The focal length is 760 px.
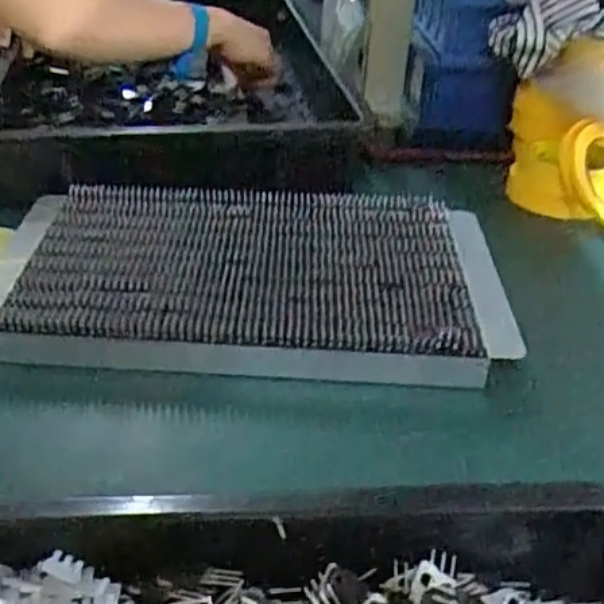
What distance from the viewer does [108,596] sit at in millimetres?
286

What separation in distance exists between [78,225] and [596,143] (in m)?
0.49

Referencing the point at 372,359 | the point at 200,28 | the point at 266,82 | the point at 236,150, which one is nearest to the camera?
the point at 372,359

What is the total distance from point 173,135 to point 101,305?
0.24 m

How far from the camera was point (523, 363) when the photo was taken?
0.51 m

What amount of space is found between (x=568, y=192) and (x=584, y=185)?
0.049 feet

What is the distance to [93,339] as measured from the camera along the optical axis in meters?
0.49

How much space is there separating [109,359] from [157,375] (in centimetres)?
3.4

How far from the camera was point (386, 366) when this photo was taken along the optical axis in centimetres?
50.5

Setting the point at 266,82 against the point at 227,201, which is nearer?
the point at 227,201

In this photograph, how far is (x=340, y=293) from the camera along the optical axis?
0.55 meters

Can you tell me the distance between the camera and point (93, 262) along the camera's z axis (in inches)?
22.30

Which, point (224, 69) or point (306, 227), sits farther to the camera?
point (224, 69)

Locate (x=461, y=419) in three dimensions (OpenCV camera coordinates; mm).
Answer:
(105, 79, 504)

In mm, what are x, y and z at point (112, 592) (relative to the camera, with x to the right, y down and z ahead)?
(-76, 116, 289)

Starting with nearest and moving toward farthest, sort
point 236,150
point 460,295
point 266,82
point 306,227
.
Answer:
point 460,295 < point 306,227 < point 236,150 < point 266,82

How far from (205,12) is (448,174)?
0.34 m

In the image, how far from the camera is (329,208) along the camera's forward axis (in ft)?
2.18

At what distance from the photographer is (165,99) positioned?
0.87 meters

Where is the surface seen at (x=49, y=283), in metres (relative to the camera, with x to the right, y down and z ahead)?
(-0.181, -0.013, 0.532)

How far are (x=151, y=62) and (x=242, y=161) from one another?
21.8cm

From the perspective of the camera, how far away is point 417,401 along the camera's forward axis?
50.7cm

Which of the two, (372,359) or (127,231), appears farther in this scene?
(127,231)
